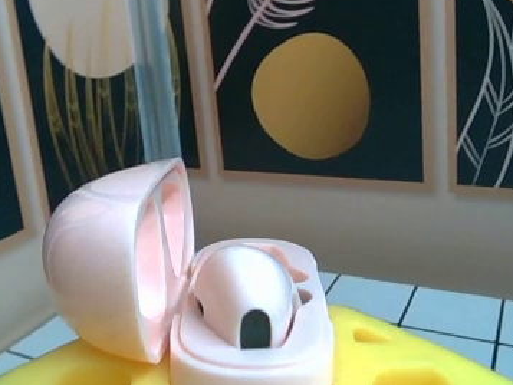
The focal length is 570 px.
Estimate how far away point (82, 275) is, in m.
0.07
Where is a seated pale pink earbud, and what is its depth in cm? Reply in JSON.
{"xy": [245, 293], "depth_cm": 6.8}
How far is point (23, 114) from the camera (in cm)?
70.3
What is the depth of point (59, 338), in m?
0.67
